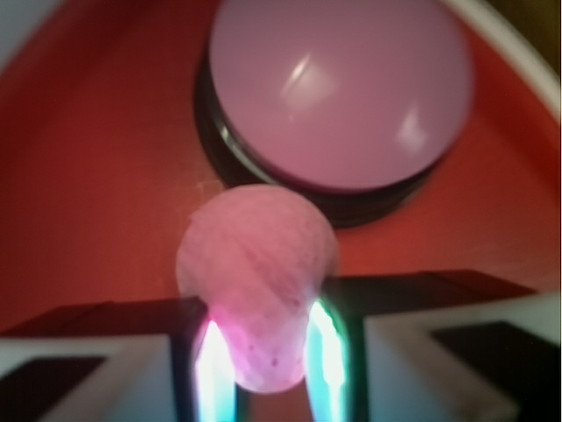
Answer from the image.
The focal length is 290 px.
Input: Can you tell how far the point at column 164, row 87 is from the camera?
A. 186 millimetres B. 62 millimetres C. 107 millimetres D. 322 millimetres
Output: C
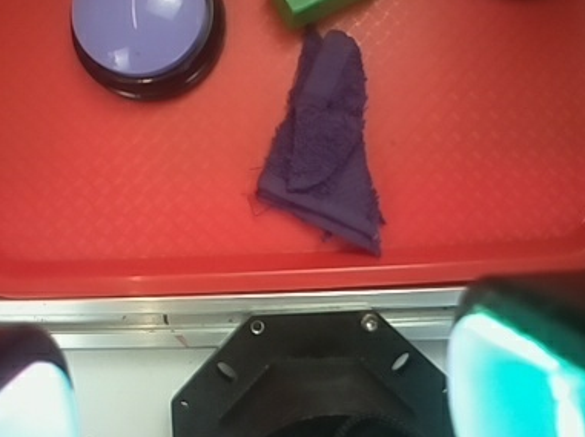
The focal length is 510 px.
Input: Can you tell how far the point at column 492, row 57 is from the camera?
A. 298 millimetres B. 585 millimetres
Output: A
